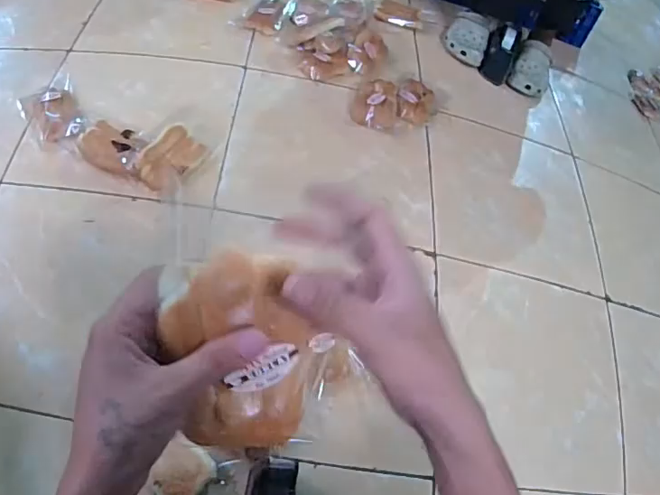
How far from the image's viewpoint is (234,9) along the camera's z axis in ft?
4.16

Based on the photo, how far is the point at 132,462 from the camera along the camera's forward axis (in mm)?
262

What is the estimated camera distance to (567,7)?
130.8 centimetres

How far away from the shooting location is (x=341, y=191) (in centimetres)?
35.6

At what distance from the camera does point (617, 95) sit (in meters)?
1.54

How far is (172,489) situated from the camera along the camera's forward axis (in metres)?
0.65

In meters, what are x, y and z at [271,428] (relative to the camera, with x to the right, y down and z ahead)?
(-0.036, 0.115, 0.340)

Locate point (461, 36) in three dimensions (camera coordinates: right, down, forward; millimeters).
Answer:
(363, -573, 1392)

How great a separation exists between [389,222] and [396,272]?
0.03m

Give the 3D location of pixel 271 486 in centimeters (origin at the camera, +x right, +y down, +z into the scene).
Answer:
(-6.8, 29.4, 63.6)

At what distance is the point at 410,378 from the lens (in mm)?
299

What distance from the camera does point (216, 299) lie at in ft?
0.98

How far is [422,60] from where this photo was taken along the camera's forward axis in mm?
1340
